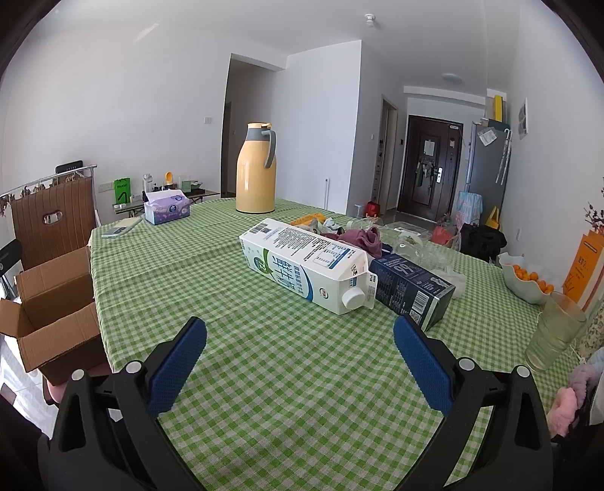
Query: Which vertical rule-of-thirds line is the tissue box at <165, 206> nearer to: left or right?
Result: Left.
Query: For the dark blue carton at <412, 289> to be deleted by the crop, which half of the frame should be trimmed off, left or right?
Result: Right.
